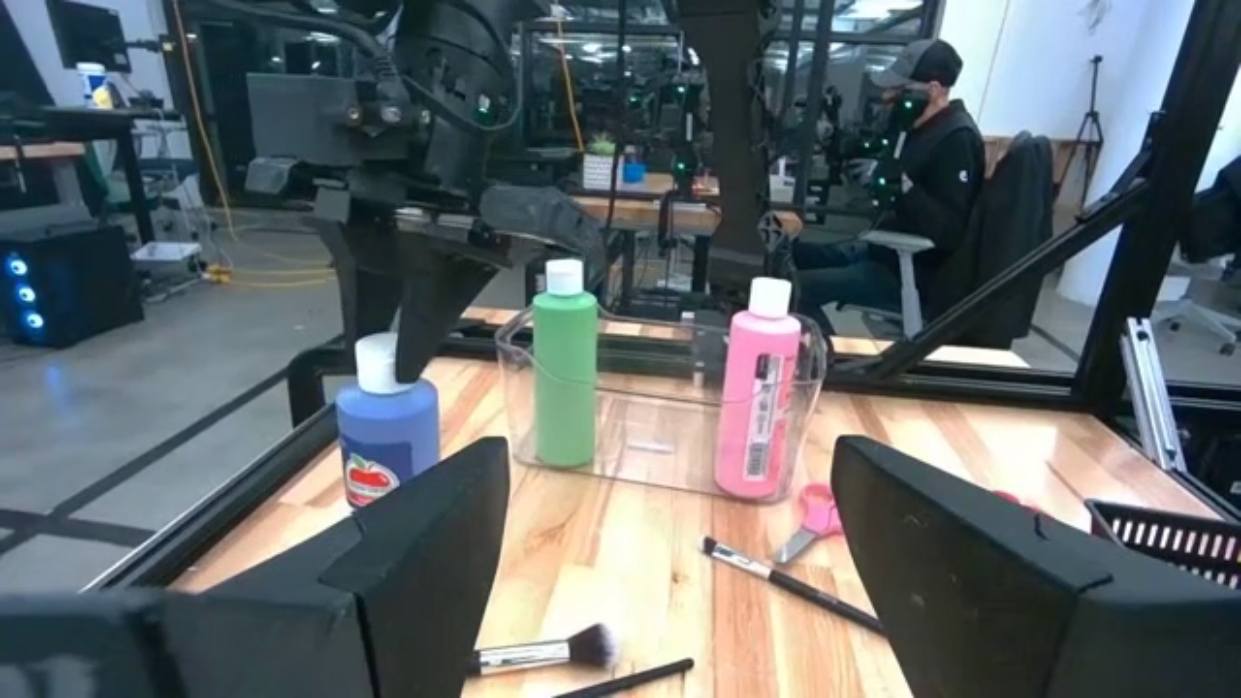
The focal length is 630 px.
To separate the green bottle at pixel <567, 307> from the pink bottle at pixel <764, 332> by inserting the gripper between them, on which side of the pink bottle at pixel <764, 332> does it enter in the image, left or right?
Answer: Left.
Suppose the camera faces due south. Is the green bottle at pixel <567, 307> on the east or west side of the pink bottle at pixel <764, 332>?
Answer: East.
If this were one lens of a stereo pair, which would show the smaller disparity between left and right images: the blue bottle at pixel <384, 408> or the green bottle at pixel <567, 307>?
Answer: The green bottle.
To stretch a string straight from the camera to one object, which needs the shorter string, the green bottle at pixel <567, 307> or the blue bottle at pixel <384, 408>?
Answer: The blue bottle.
